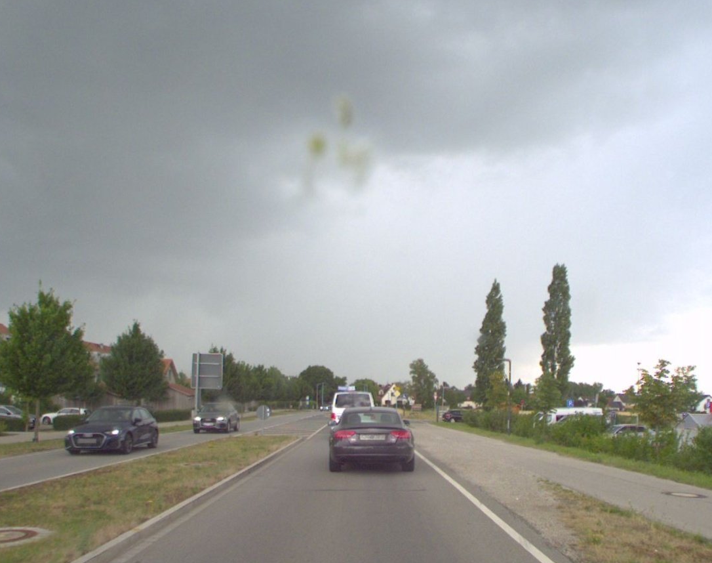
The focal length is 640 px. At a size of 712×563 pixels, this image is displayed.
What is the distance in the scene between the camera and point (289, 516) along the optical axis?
7867 mm

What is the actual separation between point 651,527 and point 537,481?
5148mm

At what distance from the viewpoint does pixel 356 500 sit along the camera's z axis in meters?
9.16

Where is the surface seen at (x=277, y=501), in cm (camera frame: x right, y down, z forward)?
(-119, 324, 906)

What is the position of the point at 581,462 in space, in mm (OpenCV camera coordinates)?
(6616, 5277, 18470)

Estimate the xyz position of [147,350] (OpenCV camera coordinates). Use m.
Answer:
(-13.21, 4.35, 39.47)

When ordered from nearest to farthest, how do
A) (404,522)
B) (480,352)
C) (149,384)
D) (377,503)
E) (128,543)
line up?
(128,543), (404,522), (377,503), (149,384), (480,352)

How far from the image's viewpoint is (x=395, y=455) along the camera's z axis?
12.2m

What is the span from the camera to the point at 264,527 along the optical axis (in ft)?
23.5

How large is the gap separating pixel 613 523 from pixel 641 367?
72.2 feet

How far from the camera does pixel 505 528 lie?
7.29 metres

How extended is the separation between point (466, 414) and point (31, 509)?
49.6 metres

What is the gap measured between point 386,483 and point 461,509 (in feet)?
9.53

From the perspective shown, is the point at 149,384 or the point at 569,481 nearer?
the point at 569,481

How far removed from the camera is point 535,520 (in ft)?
26.4

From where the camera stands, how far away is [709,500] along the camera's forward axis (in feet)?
35.1

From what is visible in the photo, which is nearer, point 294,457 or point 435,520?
point 435,520

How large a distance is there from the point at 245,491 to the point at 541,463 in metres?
10.1

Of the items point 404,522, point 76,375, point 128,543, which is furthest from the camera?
point 76,375

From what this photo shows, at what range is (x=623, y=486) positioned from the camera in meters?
12.3

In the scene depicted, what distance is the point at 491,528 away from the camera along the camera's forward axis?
284 inches

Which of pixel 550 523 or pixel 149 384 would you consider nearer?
pixel 550 523

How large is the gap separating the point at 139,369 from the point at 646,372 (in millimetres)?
28454
